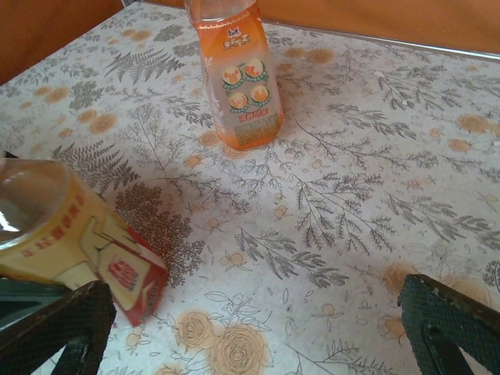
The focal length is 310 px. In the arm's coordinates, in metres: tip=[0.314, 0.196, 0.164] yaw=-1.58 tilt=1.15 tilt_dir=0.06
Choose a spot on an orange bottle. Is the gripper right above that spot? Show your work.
Orange bottle: at (240, 77)
Going straight down, the gripper lands at: (291, 370)
Gap right in the image ≈ -0.019 m
Gap up in the image ≈ 0.210 m
Image right, in the arm's axes = (cos(yaw), sin(yaw)) = (cos(-1.58), sin(-1.58)) = (-0.009, -1.000)
Image up, in the arm's axes = (-sin(yaw), cos(yaw)) = (1.000, -0.009)
Move = gap right × image right + gap up × image up = -0.019 × (-0.009, -1.000) + 0.210 × (1.000, -0.009) = (0.210, 0.017) m
Target = tip + move = (0.314, 0.196) + (0.210, 0.017) = (0.524, 0.213) m
Length of the move = √(0.210² + 0.017²) = 0.211 m
Lined up (within 0.02 m)? 0.211 ≥ 0.02, so no
